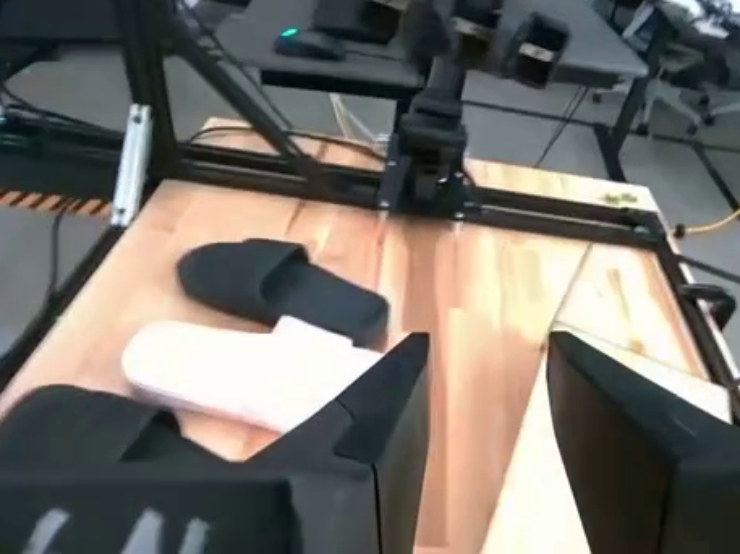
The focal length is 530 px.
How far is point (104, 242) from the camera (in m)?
0.62
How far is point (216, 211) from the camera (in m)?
0.70
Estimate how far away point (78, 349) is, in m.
0.51
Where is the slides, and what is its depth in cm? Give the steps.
Pixel: (282, 287)
Edges: (179, 261), (387, 308)
Size in pixels = √((387 − 179)² + (308 − 261)²) = 213 px
Physical size ≈ 23.9 cm
Distance = focal length × physical size ÷ size in pixels = 530 × 23.9 ÷ 213 = 59.5 cm
